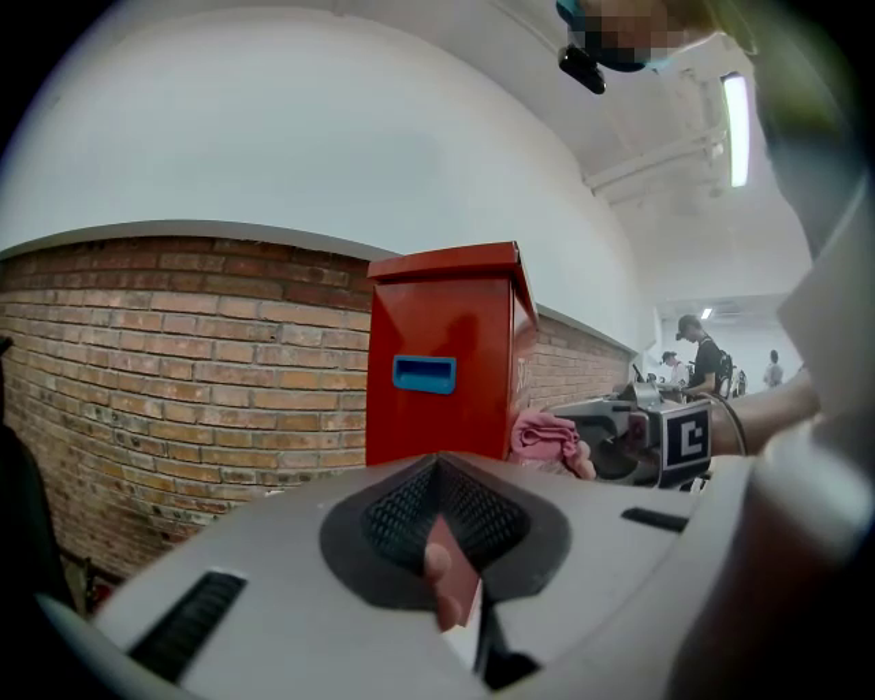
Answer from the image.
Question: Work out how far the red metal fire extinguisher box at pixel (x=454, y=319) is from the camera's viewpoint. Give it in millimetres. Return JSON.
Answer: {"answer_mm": 207}

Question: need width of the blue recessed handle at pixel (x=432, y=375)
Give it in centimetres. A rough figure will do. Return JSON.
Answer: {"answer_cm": 4}

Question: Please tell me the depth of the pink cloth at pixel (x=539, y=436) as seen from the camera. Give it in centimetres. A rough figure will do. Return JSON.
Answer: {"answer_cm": 20}

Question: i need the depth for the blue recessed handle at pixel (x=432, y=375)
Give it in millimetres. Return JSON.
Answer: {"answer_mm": 218}

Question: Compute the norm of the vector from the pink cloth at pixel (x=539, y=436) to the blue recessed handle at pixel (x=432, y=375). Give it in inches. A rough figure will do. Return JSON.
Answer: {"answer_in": 5}

